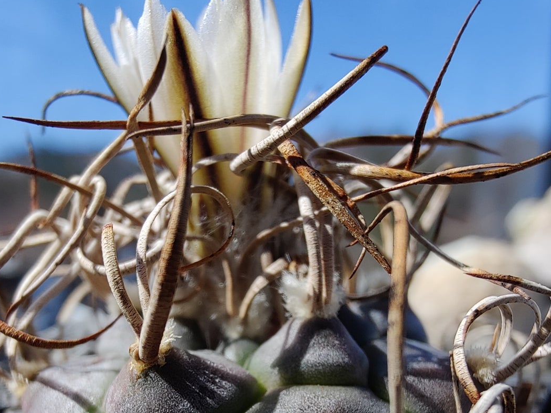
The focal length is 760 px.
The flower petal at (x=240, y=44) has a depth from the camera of 69 millimeters.
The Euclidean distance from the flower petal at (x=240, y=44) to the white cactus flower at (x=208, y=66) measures 4 millimeters.
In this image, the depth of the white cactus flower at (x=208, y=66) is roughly 68 millimeters.
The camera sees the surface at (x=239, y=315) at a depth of 74 millimeters.
